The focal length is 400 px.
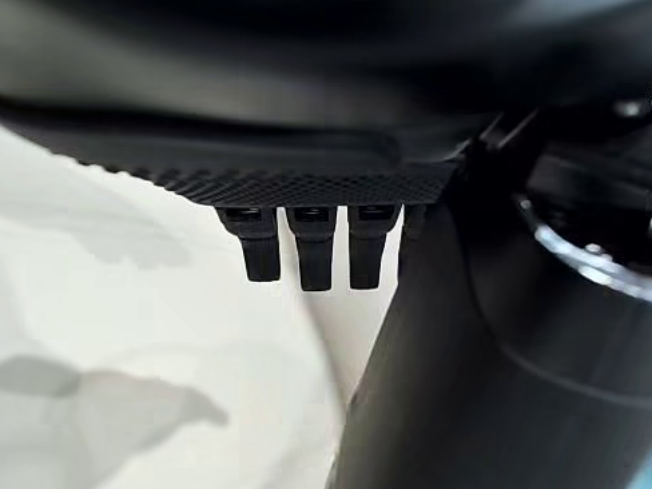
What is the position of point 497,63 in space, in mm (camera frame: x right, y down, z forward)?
(21, -22, 50)

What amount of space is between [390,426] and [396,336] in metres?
0.02

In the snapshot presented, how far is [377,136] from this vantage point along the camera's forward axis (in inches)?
2.47

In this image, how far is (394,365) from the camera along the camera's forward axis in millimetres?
76

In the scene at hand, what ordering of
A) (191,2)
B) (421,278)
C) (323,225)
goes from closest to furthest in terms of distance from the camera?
(191,2)
(421,278)
(323,225)

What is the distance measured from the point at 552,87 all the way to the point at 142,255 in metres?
0.31

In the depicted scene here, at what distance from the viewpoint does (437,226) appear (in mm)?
70

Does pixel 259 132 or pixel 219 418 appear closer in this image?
pixel 259 132

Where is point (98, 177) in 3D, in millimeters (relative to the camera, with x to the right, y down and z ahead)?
(-167, -50, 307)

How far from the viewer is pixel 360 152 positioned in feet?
0.22

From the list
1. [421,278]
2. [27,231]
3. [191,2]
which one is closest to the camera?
[191,2]

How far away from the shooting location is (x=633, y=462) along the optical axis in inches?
2.43

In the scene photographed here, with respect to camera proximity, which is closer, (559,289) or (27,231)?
(559,289)

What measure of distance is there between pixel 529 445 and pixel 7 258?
28.0cm

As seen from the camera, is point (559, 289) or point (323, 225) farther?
point (323, 225)

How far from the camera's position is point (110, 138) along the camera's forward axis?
0.202 ft

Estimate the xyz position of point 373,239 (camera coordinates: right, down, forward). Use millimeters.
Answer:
(17, -2, 141)

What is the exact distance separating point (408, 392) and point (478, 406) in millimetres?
13

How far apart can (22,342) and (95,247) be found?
77 millimetres

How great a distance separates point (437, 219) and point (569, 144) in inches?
0.90

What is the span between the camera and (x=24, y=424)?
0.21 meters

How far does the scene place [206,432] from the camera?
0.30 meters

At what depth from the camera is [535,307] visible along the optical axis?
0.177 ft
